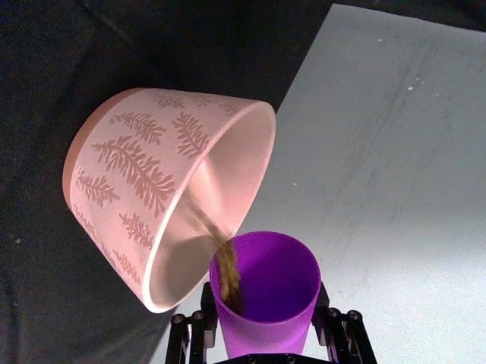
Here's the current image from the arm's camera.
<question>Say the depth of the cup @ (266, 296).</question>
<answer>approximately 16.9 cm</answer>
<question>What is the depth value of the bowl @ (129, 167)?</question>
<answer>approximately 13.2 cm</answer>
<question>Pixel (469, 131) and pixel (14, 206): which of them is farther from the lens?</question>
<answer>pixel (469, 131)</answer>
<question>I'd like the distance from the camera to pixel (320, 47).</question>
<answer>approximately 75.6 cm</answer>
